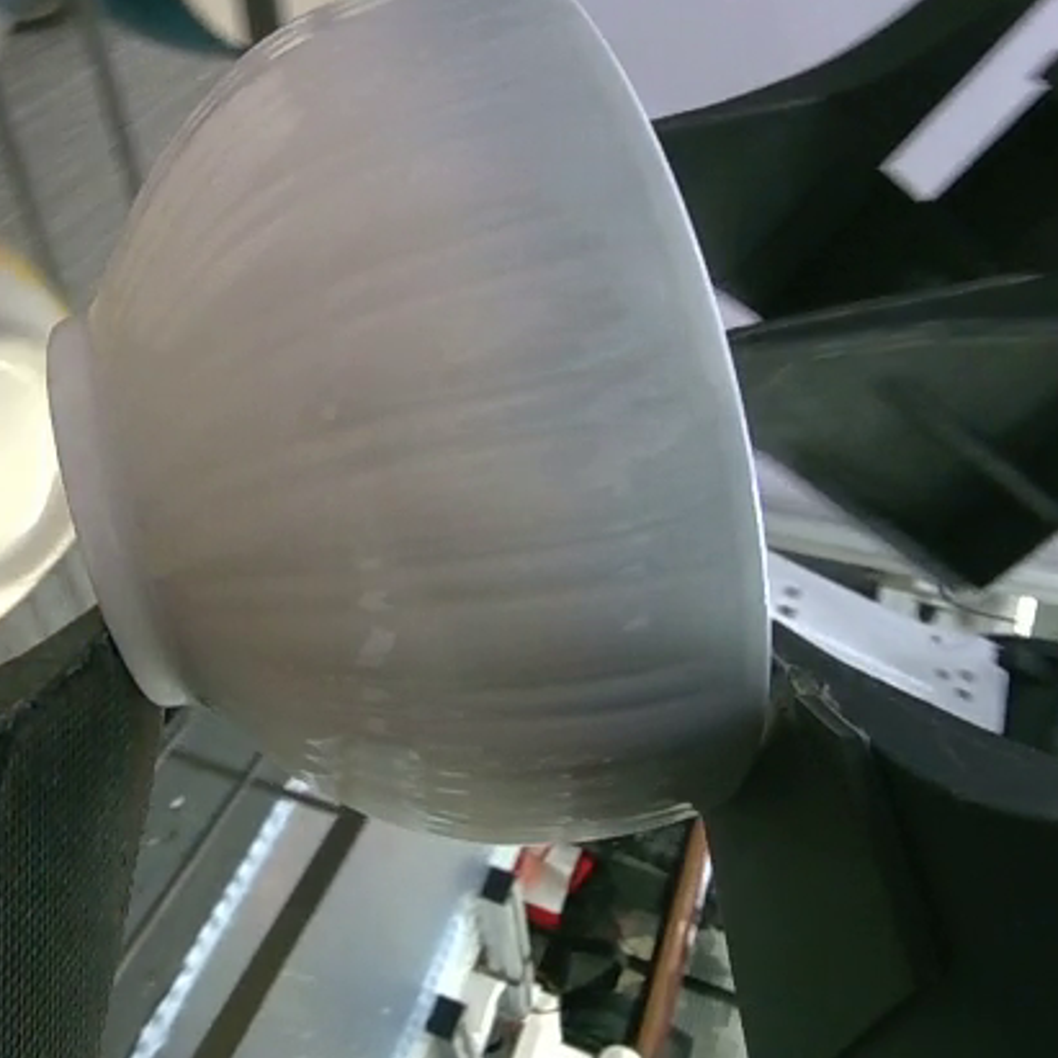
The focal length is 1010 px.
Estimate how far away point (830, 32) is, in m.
0.591
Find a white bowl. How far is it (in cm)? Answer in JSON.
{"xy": [402, 444], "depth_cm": 9.3}
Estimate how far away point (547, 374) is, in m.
0.090
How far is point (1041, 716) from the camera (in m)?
0.484
